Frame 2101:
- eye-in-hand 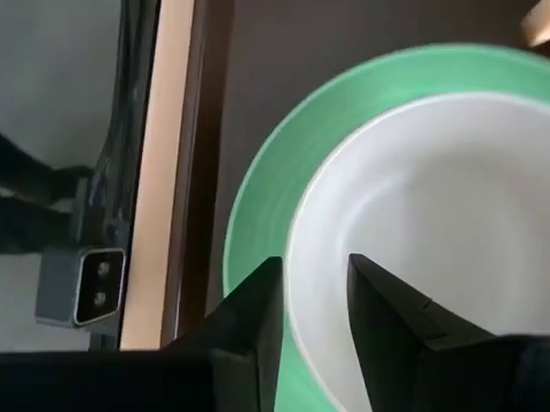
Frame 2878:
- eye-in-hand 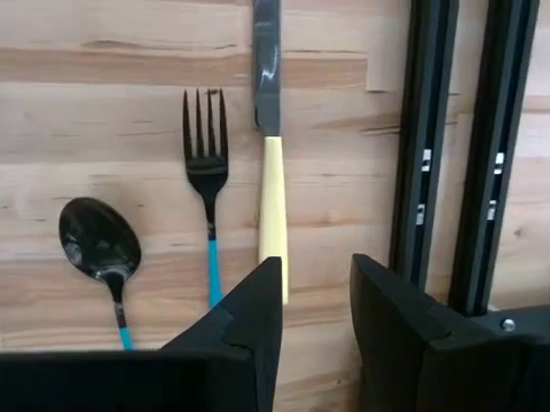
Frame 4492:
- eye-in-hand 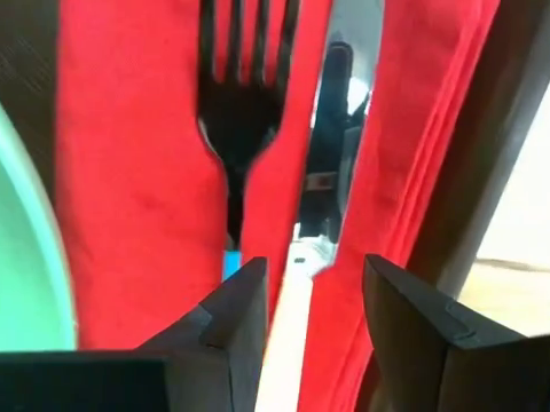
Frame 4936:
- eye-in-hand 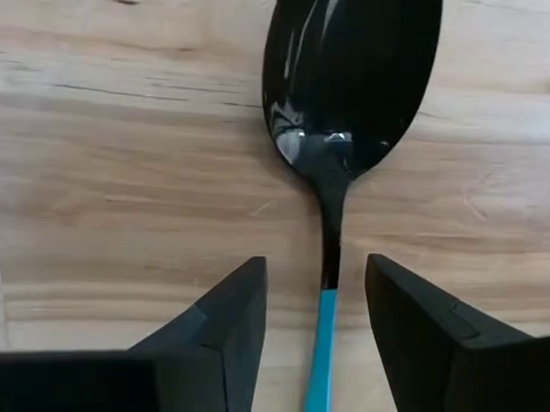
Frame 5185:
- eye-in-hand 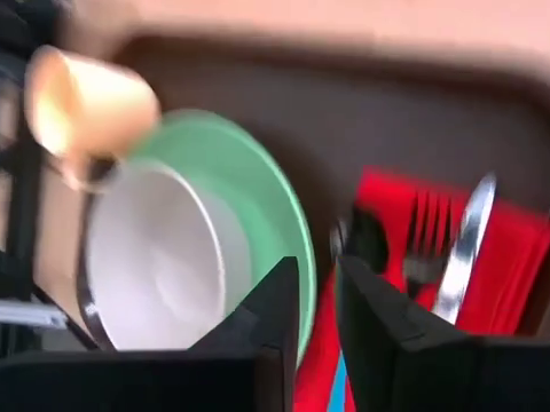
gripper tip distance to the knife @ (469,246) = 140 mm
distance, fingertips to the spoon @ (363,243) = 139 mm
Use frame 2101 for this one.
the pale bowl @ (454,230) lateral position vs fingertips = right 97 mm
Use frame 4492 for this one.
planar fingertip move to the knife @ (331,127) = right 6 mm, up 38 mm
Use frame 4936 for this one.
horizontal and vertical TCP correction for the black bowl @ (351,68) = right 8 mm, up 55 mm
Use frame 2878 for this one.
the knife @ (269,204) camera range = 229 mm
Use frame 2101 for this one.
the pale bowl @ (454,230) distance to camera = 226 mm
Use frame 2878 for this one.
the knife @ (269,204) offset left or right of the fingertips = left 16 mm
